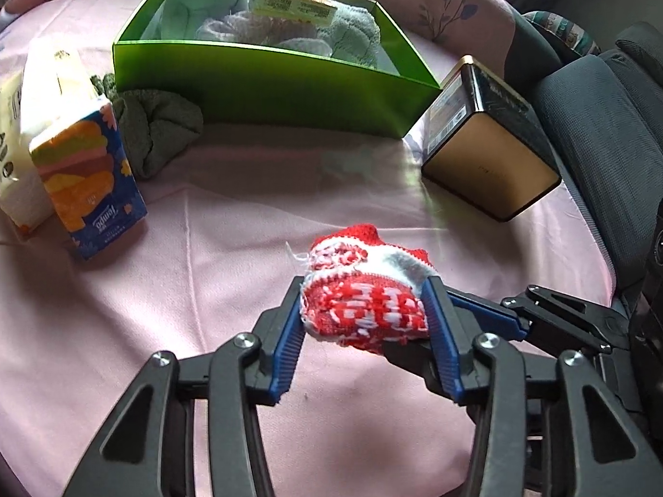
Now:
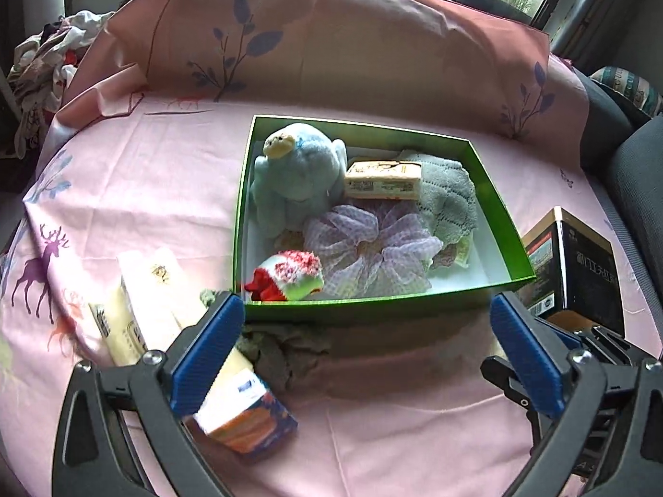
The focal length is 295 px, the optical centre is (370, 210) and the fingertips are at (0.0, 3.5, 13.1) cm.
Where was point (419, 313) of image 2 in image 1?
[314, 120]
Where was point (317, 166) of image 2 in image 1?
out of view
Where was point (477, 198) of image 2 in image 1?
[382, 43]
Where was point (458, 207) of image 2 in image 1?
[358, 40]
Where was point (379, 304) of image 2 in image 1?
[261, 57]
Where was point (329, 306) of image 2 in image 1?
[206, 48]
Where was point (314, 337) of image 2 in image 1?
[185, 104]
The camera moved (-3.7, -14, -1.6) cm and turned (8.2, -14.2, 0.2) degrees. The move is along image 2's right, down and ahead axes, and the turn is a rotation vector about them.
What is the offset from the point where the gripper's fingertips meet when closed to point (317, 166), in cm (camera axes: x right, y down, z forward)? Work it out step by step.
Match in image 1: out of view, so can't triangulate
Depth ≈ 24.1 cm
Right of the camera = (x - centre x) * depth / focal length = (317 - 370) * 24.1 / 295 = -4.3 cm
Down from the camera = (y - centre y) * depth / focal length = (166 - 210) * 24.1 / 295 = -3.6 cm
Offset = (right, down, depth) - fingertips = (-4.3, -3.6, 24.1) - (0.0, 3.5, 13.1) = (-4.3, -7.1, 11.0) cm
Between the fingers? no
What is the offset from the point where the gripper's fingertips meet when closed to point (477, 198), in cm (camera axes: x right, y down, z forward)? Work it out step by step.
Match in image 1: (382, 43)
Lens distortion: too large to triangulate
Depth ≈ 34.6 cm
Right of the camera ≈ 13.2 cm
Down from the camera ≈ -1.5 cm
Offset = (right, down, depth) - fingertips = (13.2, -1.5, 34.6) - (0.0, 3.5, 13.1) = (13.2, -5.0, 21.5) cm
Between the fingers? no
